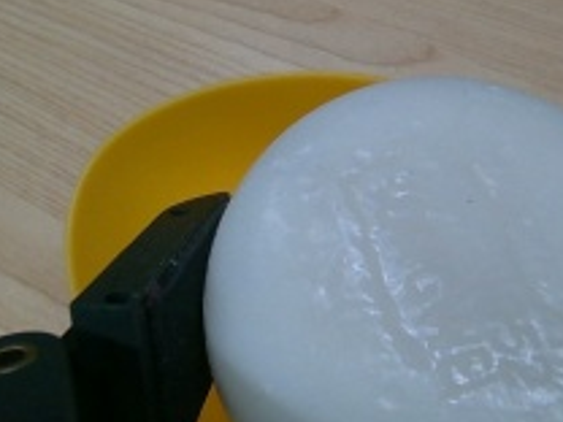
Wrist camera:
Which has more distance from the camera: pixel (491, 399) or pixel (253, 44)?
Answer:
pixel (253, 44)
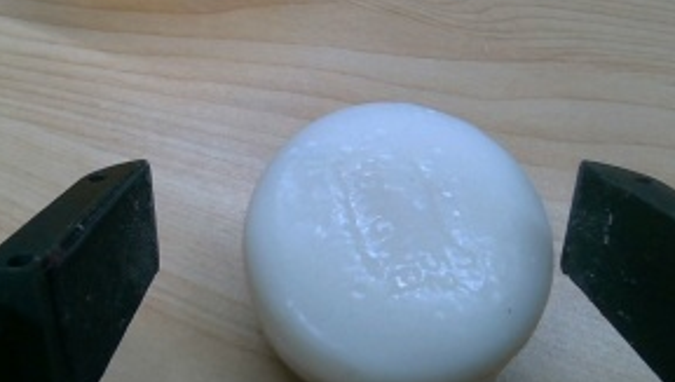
Which has more distance from the camera: pixel (462, 280) or pixel (589, 111)?
Answer:
pixel (589, 111)
